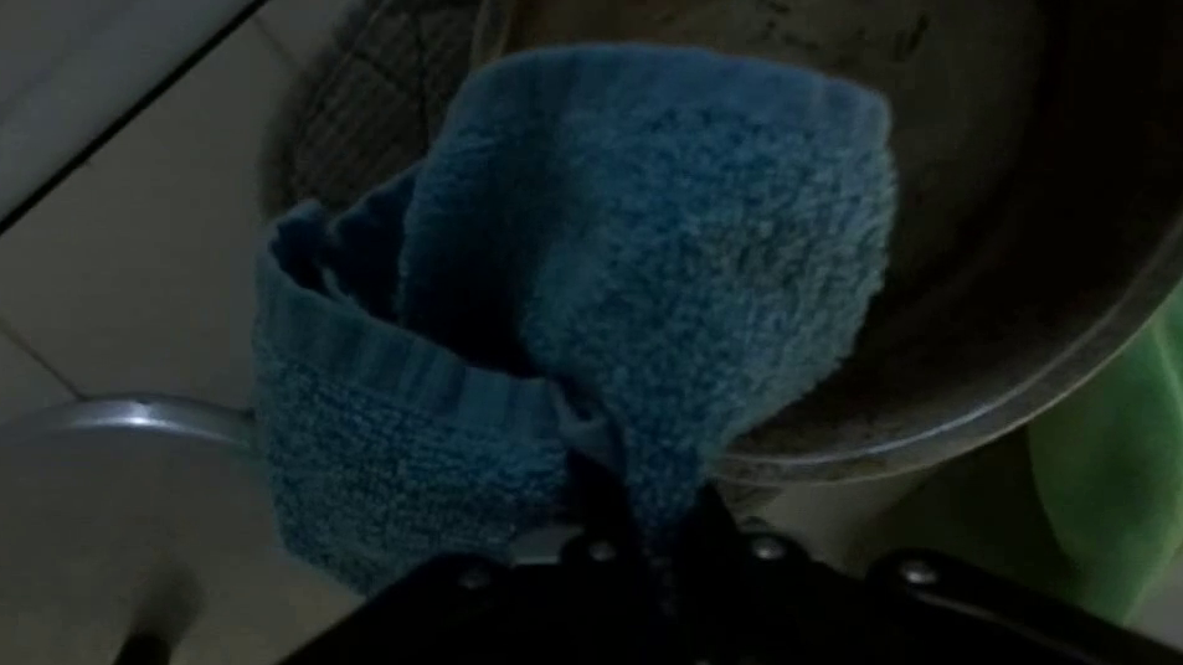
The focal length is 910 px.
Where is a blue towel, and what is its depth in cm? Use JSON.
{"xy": [592, 289], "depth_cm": 13.4}
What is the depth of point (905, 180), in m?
0.241
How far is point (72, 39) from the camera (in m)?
0.233
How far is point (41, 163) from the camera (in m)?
0.246
